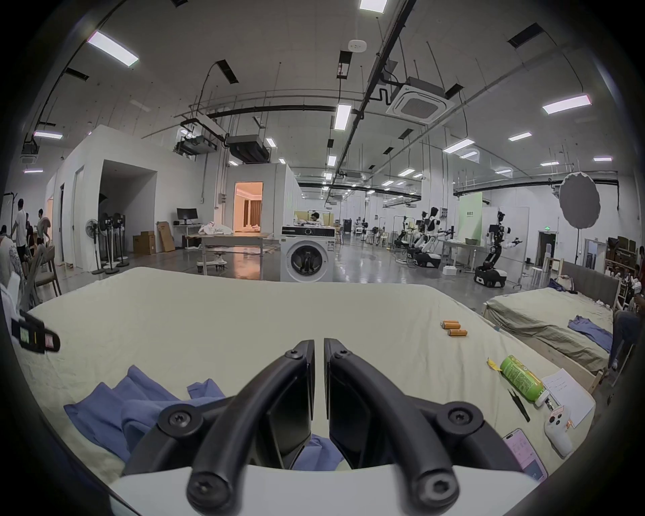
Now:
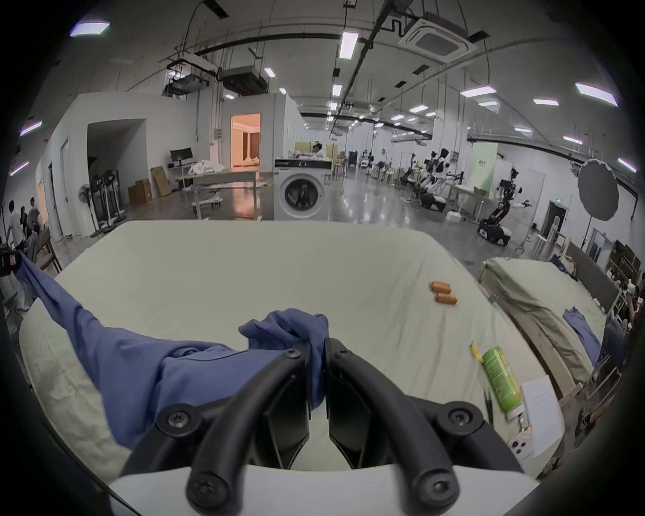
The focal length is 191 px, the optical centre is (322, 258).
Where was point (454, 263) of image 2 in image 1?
[458, 306]
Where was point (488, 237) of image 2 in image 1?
[485, 283]
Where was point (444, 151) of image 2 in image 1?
[434, 209]
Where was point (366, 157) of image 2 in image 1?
[359, 223]
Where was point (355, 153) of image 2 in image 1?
[349, 221]
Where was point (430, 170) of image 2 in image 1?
[422, 230]
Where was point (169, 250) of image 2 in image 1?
[190, 299]
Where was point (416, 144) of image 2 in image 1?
[406, 207]
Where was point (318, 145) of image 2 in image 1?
[316, 214]
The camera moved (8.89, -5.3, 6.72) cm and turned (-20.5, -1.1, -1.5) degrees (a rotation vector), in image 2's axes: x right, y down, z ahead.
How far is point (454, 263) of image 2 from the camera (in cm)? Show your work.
Same point in image 1: (458, 306)
Lens distortion: too large to triangulate
Depth ~ 70.1 cm
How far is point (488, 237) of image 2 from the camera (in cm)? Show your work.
Same point in image 1: (485, 283)
Lens distortion: too large to triangulate
Depth ~ 272.6 cm
